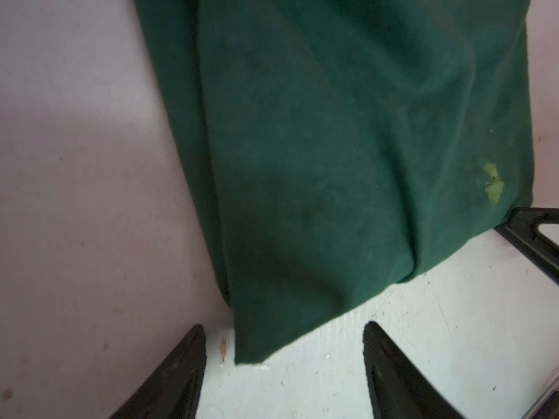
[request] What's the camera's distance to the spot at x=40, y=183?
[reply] 3 in
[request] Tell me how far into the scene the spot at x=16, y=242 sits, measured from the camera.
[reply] 3 in
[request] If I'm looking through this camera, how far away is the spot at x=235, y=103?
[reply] 3 in
